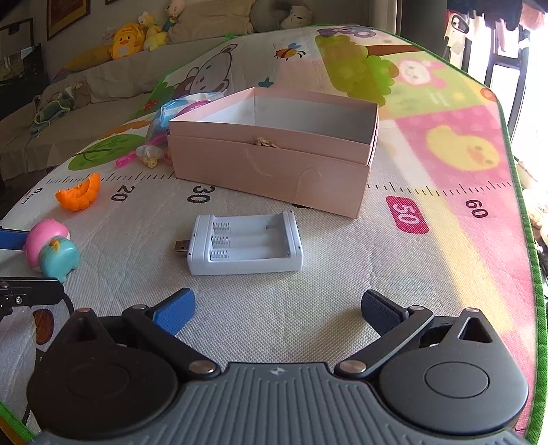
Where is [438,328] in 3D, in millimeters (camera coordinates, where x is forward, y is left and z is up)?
(75, -59, -35)

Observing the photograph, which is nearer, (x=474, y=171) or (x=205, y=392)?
(x=205, y=392)

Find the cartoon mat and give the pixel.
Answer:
(428, 240)

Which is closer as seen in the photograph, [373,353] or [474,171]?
[373,353]

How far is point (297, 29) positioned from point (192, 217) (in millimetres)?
729

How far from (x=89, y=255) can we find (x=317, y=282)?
0.192 metres

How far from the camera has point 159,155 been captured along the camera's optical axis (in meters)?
0.295

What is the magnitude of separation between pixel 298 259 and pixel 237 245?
44 millimetres

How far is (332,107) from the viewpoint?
33.7cm

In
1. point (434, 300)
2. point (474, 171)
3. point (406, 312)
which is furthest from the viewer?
point (474, 171)

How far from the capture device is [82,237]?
0.638 feet

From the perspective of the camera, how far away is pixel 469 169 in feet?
0.891

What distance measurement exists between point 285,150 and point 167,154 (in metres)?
0.182

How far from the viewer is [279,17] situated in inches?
37.61

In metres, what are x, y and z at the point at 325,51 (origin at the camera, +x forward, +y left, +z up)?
(0.477, -0.110, 0.415)

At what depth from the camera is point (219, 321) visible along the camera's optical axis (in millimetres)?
143

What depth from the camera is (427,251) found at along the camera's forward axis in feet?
0.616

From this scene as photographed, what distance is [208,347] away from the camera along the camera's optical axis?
0.130 meters
